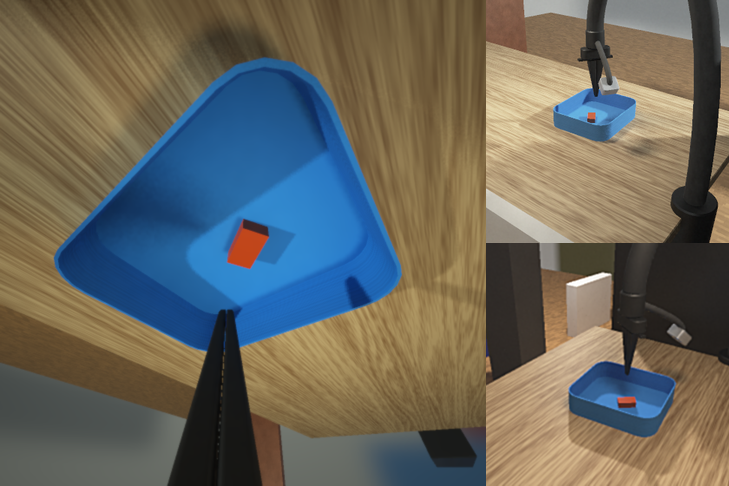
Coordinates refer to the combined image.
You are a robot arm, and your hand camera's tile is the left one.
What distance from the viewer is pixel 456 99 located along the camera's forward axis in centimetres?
11.5

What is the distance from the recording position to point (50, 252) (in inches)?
7.80

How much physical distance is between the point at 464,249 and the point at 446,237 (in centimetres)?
2.8

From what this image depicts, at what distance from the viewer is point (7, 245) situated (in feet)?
0.636

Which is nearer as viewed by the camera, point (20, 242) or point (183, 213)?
point (183, 213)

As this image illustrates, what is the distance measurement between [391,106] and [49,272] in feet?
1.078

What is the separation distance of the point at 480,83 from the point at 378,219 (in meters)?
0.092

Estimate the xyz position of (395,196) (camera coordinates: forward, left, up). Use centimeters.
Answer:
(15.3, -11.5, 3.5)

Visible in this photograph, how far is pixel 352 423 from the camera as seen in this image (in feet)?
2.032

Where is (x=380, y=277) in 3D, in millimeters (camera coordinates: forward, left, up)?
(158, -107, -27)

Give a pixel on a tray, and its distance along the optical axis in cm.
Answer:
[208,200], 15.6 cm

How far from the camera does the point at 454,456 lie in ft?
2.984

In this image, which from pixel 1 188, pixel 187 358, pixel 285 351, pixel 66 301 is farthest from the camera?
pixel 187 358

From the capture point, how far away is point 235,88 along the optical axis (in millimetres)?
112

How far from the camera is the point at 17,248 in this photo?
0.196 meters

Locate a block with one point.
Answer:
(248, 244)

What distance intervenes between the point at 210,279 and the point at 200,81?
0.162 meters

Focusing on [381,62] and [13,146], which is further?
[13,146]

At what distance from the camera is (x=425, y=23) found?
97 mm
